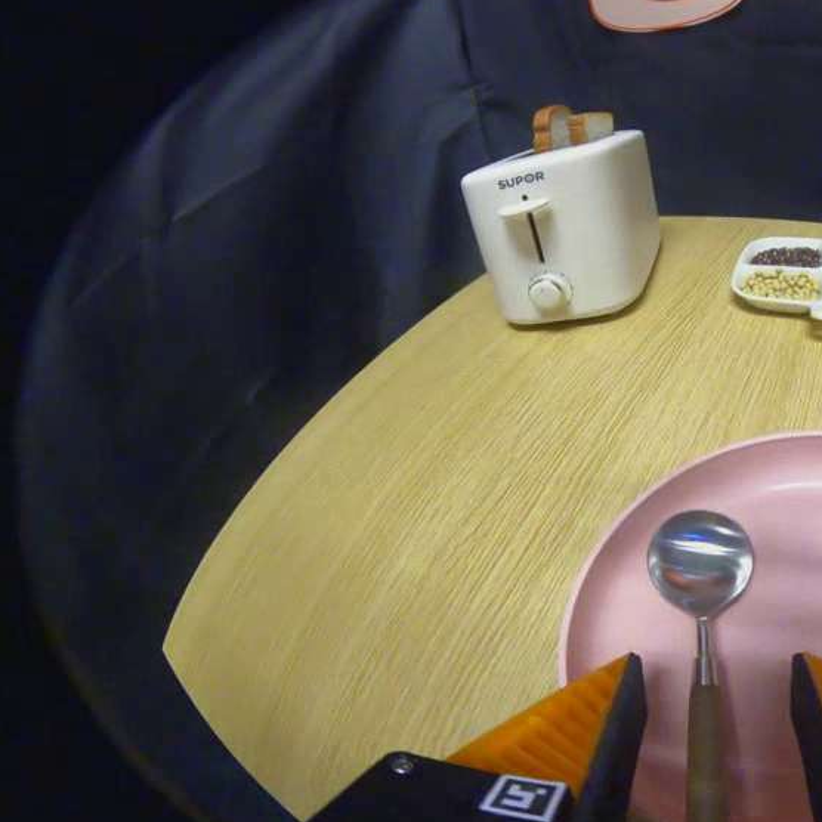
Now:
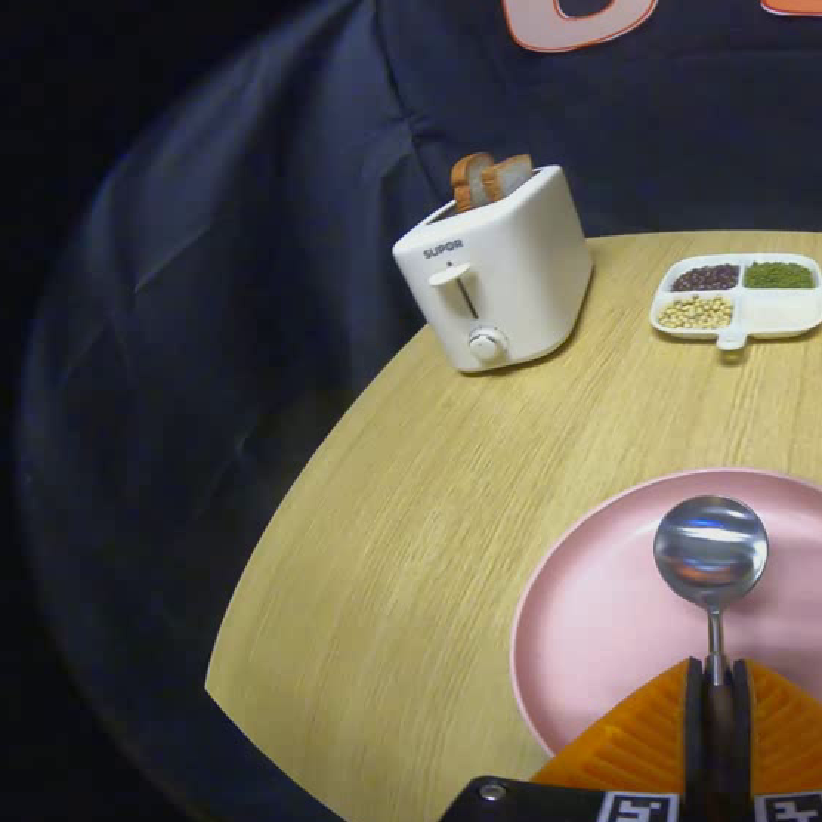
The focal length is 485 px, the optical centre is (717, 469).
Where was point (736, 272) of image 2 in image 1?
[819, 255]
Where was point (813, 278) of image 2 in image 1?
out of view
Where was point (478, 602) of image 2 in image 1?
[511, 577]
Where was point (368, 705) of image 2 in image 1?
[349, 696]
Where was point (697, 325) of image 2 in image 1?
[784, 297]
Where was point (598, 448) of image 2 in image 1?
[674, 410]
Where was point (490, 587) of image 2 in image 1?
[528, 559]
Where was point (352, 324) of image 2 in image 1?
[387, 284]
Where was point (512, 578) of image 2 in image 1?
[559, 550]
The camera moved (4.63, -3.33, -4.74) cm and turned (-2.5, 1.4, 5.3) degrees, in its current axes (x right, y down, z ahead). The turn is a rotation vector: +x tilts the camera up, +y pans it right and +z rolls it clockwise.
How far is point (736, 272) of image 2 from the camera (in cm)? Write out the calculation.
Same point in image 1: (819, 255)
Lens distortion: too large to triangulate
Estimated depth ≈ 45.8 cm
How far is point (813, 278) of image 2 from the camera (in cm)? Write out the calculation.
Same point in image 1: out of view, so can't triangulate
Estimated depth ≈ 44.2 cm
